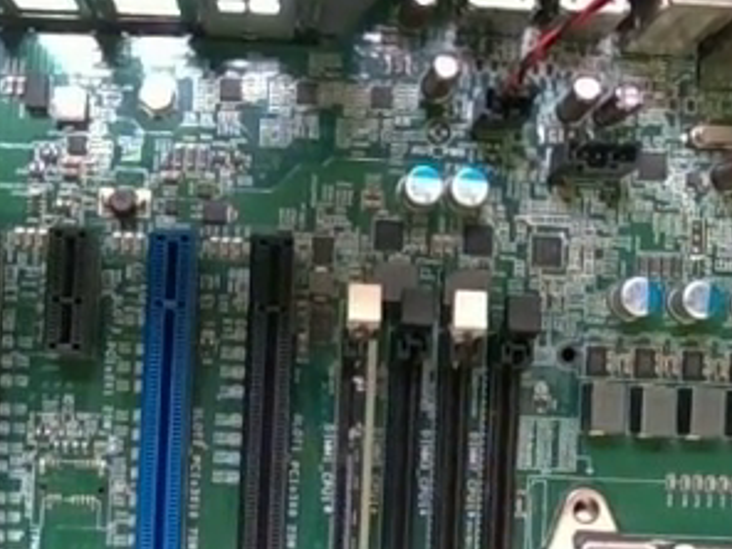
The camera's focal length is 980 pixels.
Distance of the point at (720,357) from the lens in centimeters?

21.1

For this image, determine the depth of the point at (505,448). Give it in centimeters.

20.3

Is the point at (112,478) in excess of 30 centimetres from the lens? Reply YES or NO.

NO

How far off is the point at (144,243) from whoever took this picture in centimeters?

20.3

How much distance separates the camera from the point at (176,1) in centimeters?

19.5

How far back from the lens is the point at (503,290) in centimeters?

20.9

What's the range from the camera to the point at (592,349) in centimeters?

20.8

